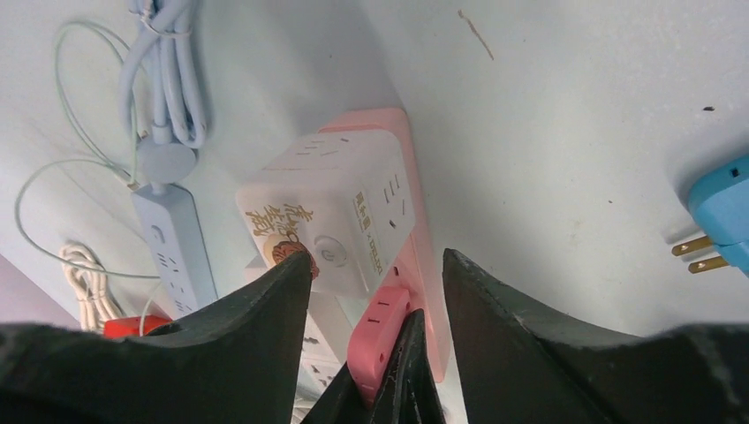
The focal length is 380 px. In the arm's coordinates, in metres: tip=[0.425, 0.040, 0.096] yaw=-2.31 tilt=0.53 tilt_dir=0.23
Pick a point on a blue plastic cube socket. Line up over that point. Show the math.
Blue plastic cube socket: at (719, 193)
Spot straight below the gripper: (382, 248)
Error right in the image ≈ 0.115 m
Error up in the image ≈ 0.022 m
Image right, in the arm's axes = (cos(yaw), sin(yaw)) = (cos(-2.31), sin(-2.31)) = (-0.674, -0.739)
Image up, in the arm's axes = (-sin(yaw), cos(yaw)) = (0.739, -0.674)
Move = error right · image right + error up · image up = 0.115 · (-0.674, -0.739) + 0.022 · (0.739, -0.674) = (-0.061, -0.100) m
New position = tip + move = (0.425, 0.040) + (-0.061, -0.100) = (0.364, -0.060) m
Distance to move = √((-0.061)² + (-0.100)²) = 0.117 m
Lined up before moving (within 0.02 m)? 0.117 ≥ 0.02, so no
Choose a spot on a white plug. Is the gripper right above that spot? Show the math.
White plug: at (326, 203)
Spot straight below the gripper: (382, 248)
Error right in the image ≈ -0.018 m
Error up in the image ≈ 0.023 m
Image right, in the arm's axes = (cos(yaw), sin(yaw)) = (cos(-2.31), sin(-2.31)) = (-0.674, -0.739)
Image up, in the arm's axes = (-sin(yaw), cos(yaw)) = (0.739, -0.674)
Move = error right · image right + error up · image up = -0.018 · (-0.674, -0.739) + 0.023 · (0.739, -0.674) = (0.029, -0.002) m
New position = tip + move = (0.425, 0.040) + (0.029, -0.002) = (0.454, 0.038) m
Distance to move = √(0.029² + (-0.002)²) = 0.029 m
Lined up (within 0.02 m)? 0.029 ≥ 0.02, so no
